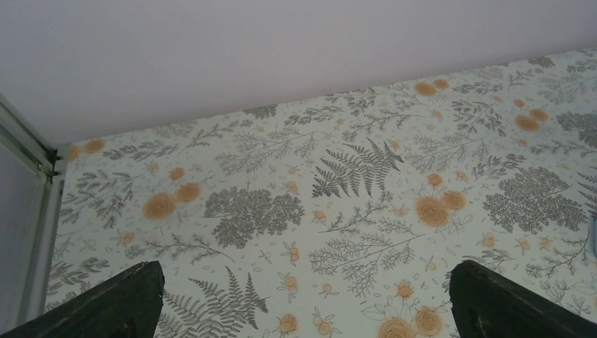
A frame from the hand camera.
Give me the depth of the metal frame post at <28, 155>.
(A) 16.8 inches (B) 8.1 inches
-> (A) 16.8 inches
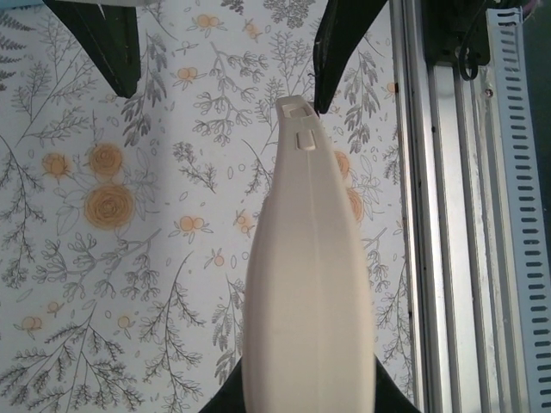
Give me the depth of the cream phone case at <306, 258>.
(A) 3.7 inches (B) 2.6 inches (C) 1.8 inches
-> (B) 2.6 inches
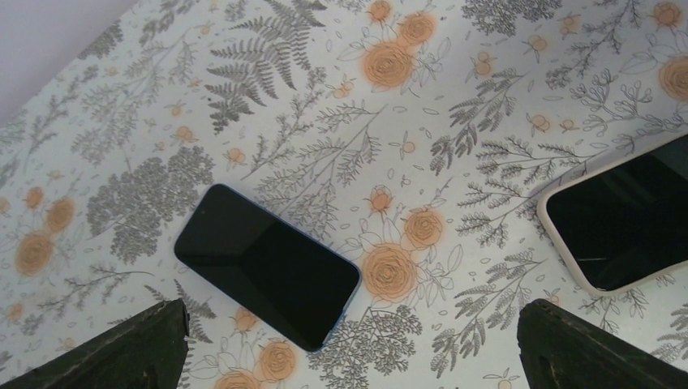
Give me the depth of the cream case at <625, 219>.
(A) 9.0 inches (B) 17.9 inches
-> (A) 9.0 inches
